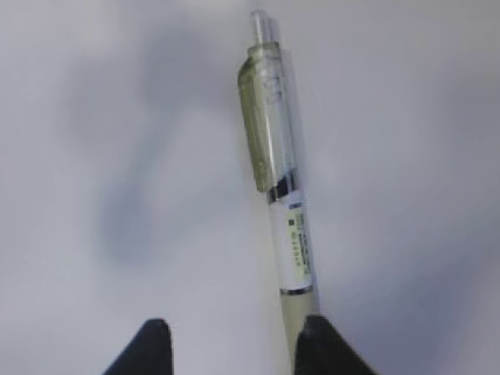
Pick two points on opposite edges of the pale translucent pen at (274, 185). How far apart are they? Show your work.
Real size ≈ 1.5 cm
Edges: (257, 189), (298, 182)
Size in the image = √((298 - 257)² + (189 - 182)²) = 42 px
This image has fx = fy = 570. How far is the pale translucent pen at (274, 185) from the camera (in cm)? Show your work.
Depth = focal length · real size / size in the image = 570 · 1.5 / 42 = 20.4 cm
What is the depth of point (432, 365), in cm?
20.7
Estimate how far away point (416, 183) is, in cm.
20.0
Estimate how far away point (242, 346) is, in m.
0.212
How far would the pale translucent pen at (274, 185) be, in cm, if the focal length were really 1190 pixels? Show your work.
Depth = focal length · real size / size in the image = 1190 · 1.5 / 42 = 42.5 cm
